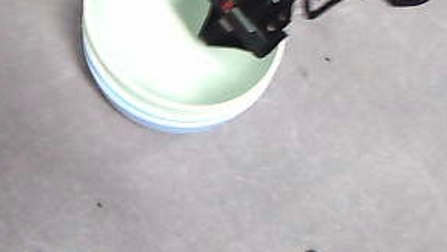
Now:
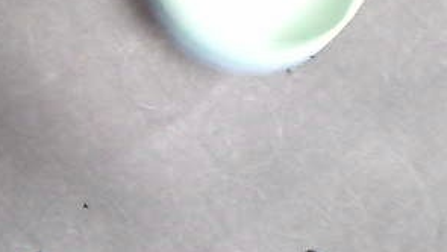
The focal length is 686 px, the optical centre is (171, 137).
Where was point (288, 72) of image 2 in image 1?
[303, 74]
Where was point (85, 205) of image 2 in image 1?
[98, 204]
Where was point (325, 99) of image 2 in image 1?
[340, 102]
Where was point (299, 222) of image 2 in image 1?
[312, 224]
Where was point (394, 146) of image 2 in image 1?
[409, 151]
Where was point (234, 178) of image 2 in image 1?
[247, 180]
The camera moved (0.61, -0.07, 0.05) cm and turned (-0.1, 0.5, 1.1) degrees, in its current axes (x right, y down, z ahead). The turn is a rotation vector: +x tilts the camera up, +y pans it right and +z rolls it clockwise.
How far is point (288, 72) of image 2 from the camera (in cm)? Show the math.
Same point in image 1: (303, 74)
Lens distortion: small
Without the rotation = (303, 74) rotated by (0.1, -0.5, -1.1) degrees = (296, 70)
Disparity in x = 296 - 288 = 8 px, too small to triangulate
Depth ≈ 54.0 cm
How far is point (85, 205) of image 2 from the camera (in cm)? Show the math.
Same point in image 1: (98, 204)
Lens distortion: small
Without the rotation = (98, 204) rotated by (0.1, -0.5, -1.1) degrees = (93, 204)
Disparity in x = 93 - 85 = 8 px, too small to triangulate
Depth ≈ 48.3 cm
